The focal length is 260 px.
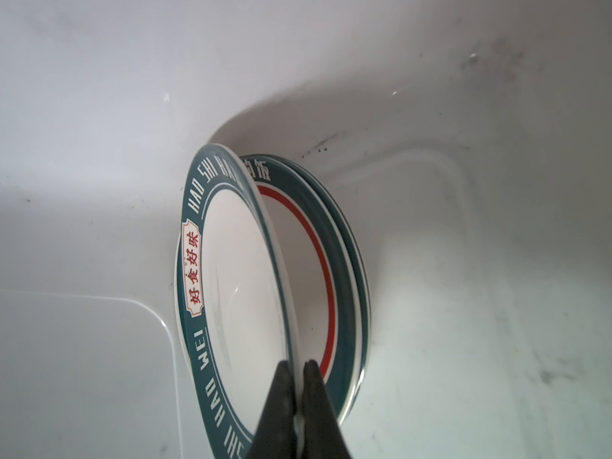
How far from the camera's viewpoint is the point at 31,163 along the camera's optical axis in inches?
5.93

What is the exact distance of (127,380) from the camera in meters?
0.197

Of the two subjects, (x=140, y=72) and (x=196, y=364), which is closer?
(x=140, y=72)

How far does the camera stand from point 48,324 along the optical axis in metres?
0.169

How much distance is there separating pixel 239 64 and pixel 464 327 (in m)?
0.143

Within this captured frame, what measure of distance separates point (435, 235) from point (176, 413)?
244 millimetres

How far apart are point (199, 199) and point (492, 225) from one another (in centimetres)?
16.4

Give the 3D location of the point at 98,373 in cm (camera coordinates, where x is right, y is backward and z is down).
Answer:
(-15.3, -18.5, 9.9)

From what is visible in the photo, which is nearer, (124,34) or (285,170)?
(124,34)

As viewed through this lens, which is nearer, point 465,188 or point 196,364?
point 465,188

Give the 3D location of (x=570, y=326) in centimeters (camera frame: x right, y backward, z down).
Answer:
(9.4, -9.5, 3.2)

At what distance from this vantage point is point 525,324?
103mm

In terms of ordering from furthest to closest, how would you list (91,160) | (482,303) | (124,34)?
(91,160), (482,303), (124,34)

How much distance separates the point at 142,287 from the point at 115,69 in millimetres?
169

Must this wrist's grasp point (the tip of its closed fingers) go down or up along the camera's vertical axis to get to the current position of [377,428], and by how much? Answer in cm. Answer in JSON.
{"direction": "down", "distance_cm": 5.2}

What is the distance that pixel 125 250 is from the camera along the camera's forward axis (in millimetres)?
207

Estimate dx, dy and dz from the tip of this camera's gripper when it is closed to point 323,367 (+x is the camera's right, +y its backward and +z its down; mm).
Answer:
(13, -33, 14)

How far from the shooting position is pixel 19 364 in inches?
6.16

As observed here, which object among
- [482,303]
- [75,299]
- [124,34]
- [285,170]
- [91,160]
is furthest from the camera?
[75,299]

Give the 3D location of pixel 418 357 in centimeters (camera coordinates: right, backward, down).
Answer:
(5.5, -12.8, 5.8)

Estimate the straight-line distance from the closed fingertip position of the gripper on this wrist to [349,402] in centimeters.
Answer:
4.5

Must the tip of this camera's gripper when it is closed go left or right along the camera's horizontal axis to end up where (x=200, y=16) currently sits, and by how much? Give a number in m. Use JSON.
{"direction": "left", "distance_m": 0.030}

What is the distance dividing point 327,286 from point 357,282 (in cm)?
1.5

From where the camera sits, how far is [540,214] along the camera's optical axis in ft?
0.328

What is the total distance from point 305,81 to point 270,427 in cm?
12.1

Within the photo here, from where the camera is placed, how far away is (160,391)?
21.2cm

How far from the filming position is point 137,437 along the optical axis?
19.5cm
